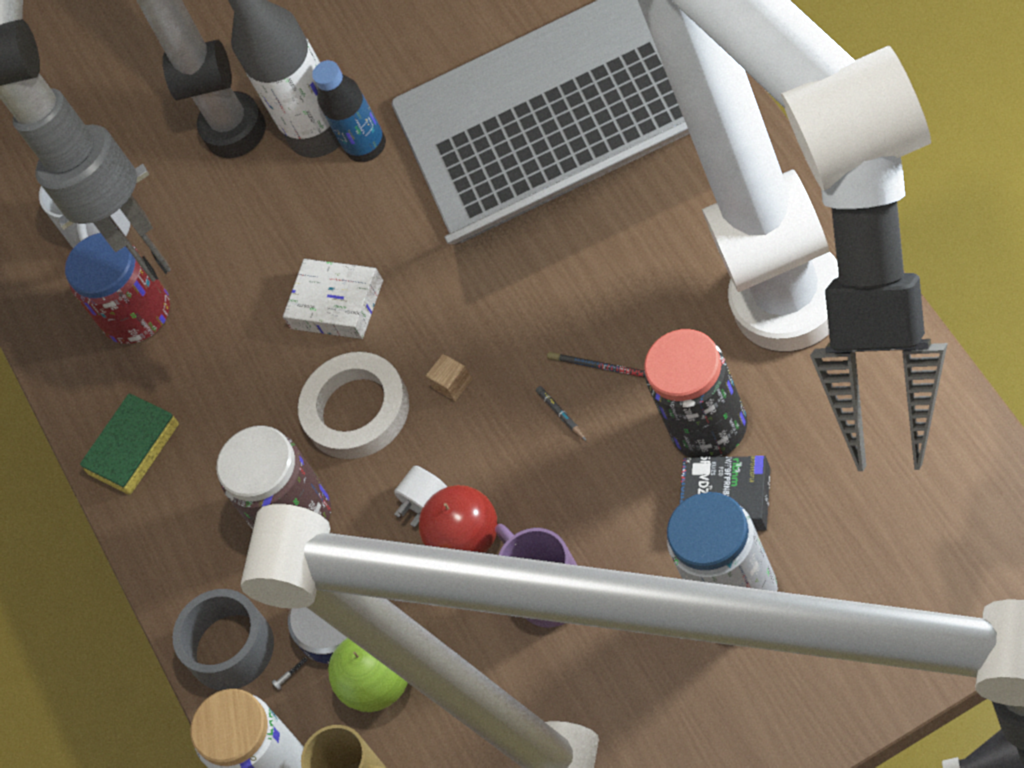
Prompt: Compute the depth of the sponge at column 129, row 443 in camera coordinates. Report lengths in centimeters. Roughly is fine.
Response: 300 centimeters.

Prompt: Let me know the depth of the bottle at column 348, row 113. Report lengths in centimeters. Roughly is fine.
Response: 305 centimeters.

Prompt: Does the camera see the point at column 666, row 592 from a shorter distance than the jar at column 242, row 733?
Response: Yes.

